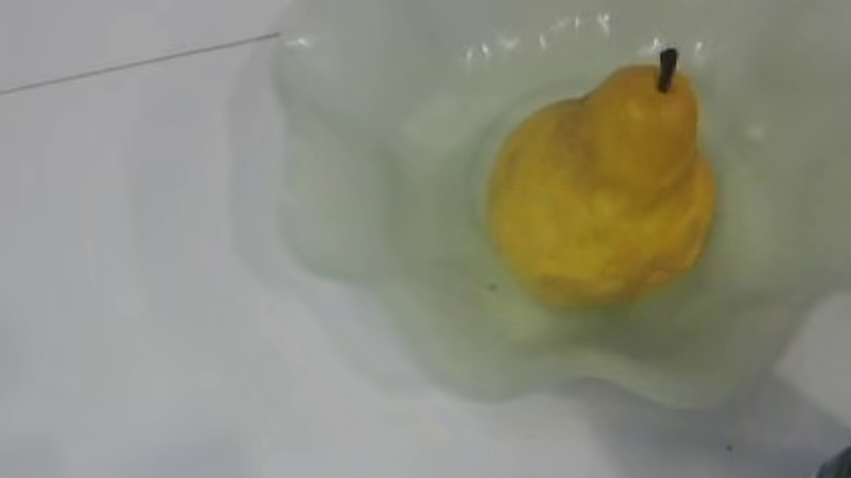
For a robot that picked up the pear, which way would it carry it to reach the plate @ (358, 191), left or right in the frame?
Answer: left
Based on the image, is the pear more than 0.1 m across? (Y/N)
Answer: N
